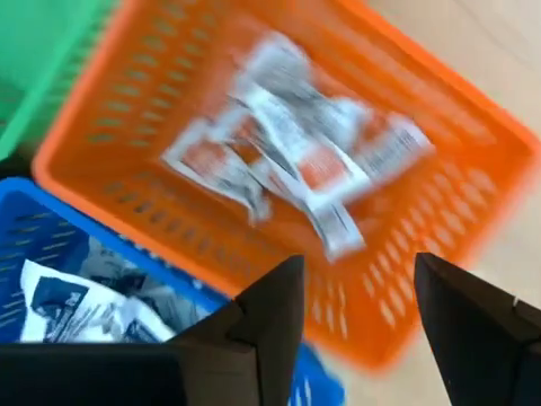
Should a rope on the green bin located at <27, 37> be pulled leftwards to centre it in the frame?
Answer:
No.
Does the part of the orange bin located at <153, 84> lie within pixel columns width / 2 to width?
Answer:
No.
